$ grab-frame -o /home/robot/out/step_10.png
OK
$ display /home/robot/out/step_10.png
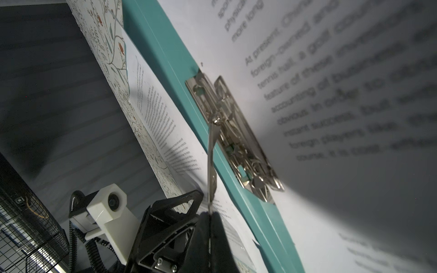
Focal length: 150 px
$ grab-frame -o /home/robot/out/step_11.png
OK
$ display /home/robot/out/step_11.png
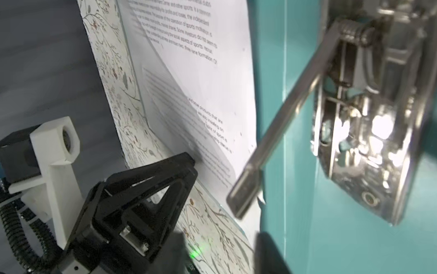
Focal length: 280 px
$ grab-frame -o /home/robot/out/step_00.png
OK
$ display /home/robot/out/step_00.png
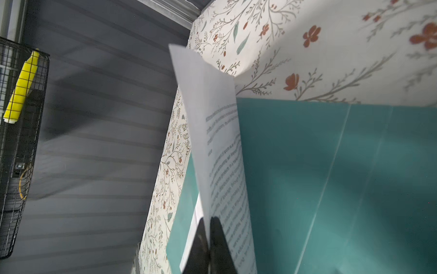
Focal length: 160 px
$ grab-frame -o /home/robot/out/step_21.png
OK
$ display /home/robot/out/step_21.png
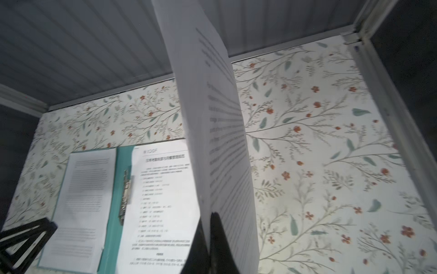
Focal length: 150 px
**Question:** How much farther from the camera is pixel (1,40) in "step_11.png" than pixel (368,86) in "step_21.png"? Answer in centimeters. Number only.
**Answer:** 10.8

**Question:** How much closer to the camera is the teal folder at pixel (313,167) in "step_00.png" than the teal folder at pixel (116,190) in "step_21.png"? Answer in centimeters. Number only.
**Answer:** 30.7

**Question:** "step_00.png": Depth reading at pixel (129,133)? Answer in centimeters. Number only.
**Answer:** 48.7

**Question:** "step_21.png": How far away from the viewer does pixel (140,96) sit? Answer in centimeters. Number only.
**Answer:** 52.8

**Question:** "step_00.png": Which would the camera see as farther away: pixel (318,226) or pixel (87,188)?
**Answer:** pixel (87,188)

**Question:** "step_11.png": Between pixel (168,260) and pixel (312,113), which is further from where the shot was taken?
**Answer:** pixel (312,113)

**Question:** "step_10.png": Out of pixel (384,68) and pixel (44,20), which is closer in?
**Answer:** pixel (384,68)

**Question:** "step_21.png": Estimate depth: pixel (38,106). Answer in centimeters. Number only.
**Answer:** 65.9

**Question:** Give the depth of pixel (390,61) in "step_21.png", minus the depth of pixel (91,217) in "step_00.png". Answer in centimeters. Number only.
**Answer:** -11.7

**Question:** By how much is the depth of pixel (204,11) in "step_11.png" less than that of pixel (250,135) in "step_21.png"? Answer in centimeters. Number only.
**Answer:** 23.3

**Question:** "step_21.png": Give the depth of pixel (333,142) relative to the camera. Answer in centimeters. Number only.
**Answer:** 32.9

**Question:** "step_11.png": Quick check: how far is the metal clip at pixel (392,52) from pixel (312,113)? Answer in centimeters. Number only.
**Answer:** 4.1

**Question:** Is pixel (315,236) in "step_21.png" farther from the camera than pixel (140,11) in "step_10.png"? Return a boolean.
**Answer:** true

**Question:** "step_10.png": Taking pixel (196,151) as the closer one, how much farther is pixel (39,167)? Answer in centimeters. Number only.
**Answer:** 28.7

